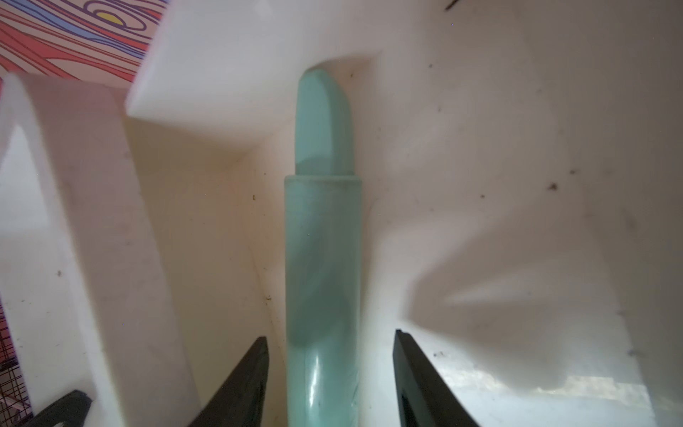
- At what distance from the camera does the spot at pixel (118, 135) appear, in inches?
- 3.3 in or so.
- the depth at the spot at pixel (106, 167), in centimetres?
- It's roughly 7.9 cm from the lens.
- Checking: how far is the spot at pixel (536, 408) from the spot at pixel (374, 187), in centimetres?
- roughly 9.6 cm
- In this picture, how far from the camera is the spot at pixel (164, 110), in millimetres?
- About 87 mm from the camera.
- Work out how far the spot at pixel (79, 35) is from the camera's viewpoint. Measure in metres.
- Around 0.392 m.
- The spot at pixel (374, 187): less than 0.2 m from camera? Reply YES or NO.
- YES
